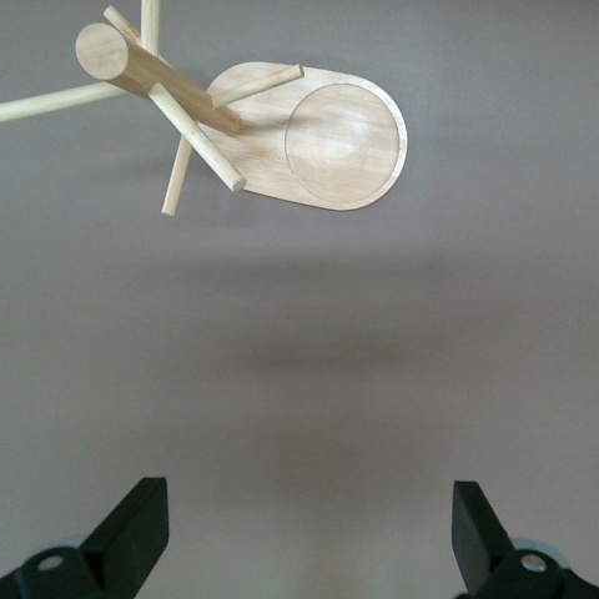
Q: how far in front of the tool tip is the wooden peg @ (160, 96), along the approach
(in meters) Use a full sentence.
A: The forward distance from the fingertips along the gripper's axis to the wooden peg @ (160, 96) is 0.113 m.
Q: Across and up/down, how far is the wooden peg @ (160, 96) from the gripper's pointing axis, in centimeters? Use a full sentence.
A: The sideways and vertical offset from the gripper's axis to the wooden peg @ (160, 96) is 9.0 cm to the left and 16.7 cm up.
